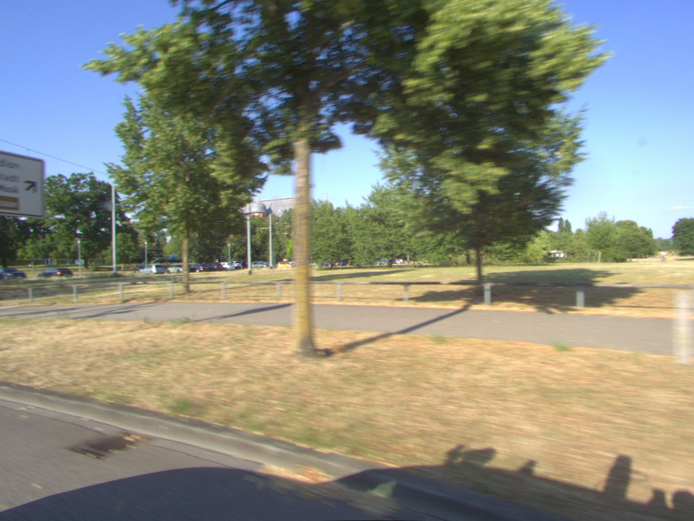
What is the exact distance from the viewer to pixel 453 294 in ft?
46.5

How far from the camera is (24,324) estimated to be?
10578mm

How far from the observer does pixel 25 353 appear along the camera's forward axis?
722 centimetres

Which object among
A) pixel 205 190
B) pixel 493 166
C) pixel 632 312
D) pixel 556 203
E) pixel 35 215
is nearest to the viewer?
pixel 493 166

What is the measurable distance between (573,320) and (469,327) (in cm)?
237

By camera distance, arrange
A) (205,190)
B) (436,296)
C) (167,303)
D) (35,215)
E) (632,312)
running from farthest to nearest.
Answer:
(205,190)
(167,303)
(436,296)
(632,312)
(35,215)

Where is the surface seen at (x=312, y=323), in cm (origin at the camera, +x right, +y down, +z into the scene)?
(-48, 87, 618)

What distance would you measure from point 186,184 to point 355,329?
506 inches

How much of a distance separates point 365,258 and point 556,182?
1349 inches

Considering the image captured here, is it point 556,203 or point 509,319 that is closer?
point 509,319

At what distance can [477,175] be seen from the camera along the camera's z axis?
240 inches

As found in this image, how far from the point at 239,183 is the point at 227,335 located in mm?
2959

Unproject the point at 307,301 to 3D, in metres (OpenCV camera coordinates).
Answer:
(-0.56, 0.56, 6.16)

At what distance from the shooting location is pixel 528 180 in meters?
11.9

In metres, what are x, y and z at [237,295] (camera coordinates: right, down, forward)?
(-4.30, 1.32, 17.02)

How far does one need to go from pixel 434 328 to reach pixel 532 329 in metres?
1.93

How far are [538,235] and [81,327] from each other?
1313cm

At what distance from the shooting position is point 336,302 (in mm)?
13314

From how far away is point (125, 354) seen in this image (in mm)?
7242

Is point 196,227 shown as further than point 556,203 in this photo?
Yes

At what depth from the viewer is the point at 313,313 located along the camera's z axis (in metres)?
6.18

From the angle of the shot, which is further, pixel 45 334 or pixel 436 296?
pixel 436 296

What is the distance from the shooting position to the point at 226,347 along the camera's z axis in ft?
24.5
